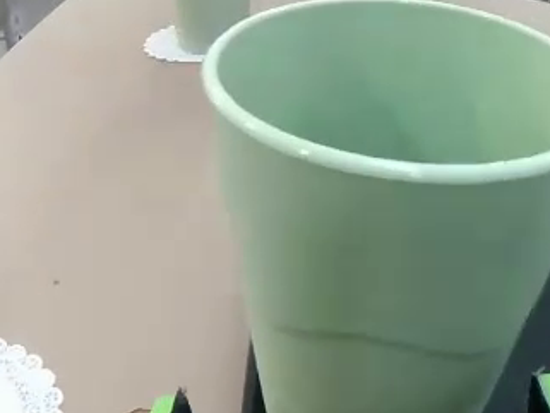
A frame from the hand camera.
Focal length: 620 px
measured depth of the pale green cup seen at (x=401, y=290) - 11.0cm
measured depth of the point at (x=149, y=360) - 26.7cm
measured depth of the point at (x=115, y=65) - 51.4cm
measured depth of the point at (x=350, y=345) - 12.5cm
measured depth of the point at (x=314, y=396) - 14.7cm
